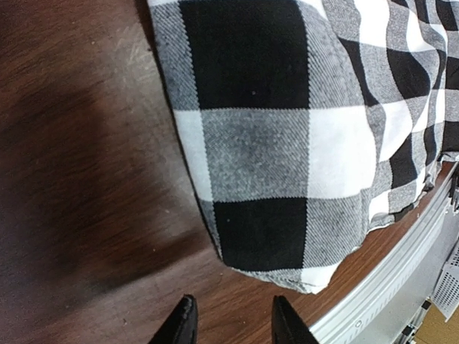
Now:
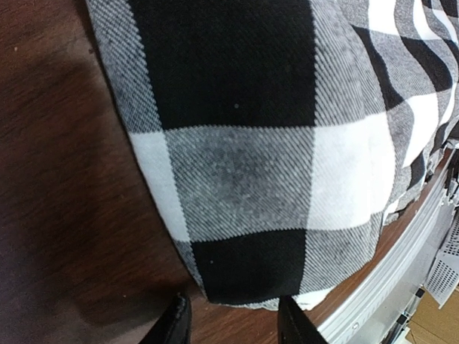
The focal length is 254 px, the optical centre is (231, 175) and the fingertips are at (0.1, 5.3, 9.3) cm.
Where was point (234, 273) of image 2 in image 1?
[247, 234]
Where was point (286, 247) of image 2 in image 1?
[290, 214]
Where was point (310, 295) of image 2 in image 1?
[313, 271]
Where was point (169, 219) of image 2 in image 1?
[198, 180]
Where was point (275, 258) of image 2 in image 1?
[281, 223]
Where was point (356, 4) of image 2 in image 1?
[348, 22]
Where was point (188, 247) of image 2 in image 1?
[211, 206]
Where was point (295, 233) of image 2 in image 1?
[298, 201]
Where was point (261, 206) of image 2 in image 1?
[271, 174]
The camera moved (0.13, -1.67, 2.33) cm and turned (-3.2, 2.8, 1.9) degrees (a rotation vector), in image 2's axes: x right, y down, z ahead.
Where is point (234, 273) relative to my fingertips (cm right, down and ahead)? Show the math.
Match in image 1: (247, 234)
Lens distortion: too large to triangulate
Estimated depth: about 8.8 cm
Right of the camera: about 0.1 cm
Down from the camera: about 3.6 cm
From the fingertips = (right, down, depth) - fingertips = (0.1, 3.6, 8.8) - (0.1, 5.3, 9.3) = (0.0, -1.7, -0.5) cm
Between the fingers? maybe
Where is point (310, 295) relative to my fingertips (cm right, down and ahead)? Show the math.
Match in image 1: (313, 271)
Lens distortion: too large to triangulate
Estimated depth: about 9.9 cm
Right of the camera: about 3.4 cm
Down from the camera: about 5.2 cm
From the fingertips = (right, down, depth) - fingertips = (3.4, 5.2, 9.9) - (0.1, 5.3, 9.3) = (3.3, -0.1, 0.6) cm
Between the fingers? maybe
